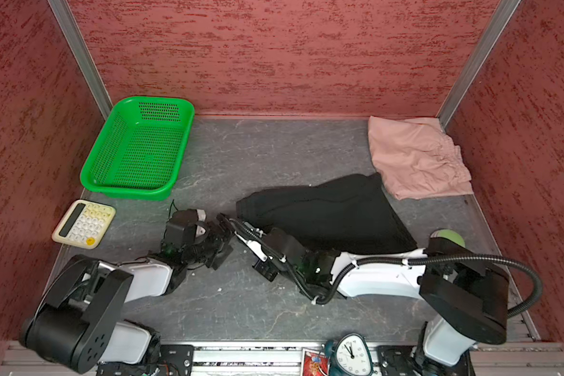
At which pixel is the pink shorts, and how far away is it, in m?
(412, 157), 1.087 m
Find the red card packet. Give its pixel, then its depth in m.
(314, 367), 0.735 m
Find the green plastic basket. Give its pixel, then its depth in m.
(140, 150), 1.136 m
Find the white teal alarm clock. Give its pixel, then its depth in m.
(350, 359), 0.729 m
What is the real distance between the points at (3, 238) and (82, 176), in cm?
24.6
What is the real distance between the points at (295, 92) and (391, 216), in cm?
50.1
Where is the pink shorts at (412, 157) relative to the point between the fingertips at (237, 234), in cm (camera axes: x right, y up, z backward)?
53.5, 19.8, -18.2
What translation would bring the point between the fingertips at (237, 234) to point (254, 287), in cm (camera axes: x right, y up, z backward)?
4.5, -12.2, 4.3
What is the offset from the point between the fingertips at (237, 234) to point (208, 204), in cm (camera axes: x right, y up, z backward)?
-9.4, 6.1, -10.8
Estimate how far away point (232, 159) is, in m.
1.122
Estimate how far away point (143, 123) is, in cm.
120.0
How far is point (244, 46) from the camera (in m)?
1.039
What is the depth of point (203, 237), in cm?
80.8
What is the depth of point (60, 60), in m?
0.968
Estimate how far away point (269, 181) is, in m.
1.064
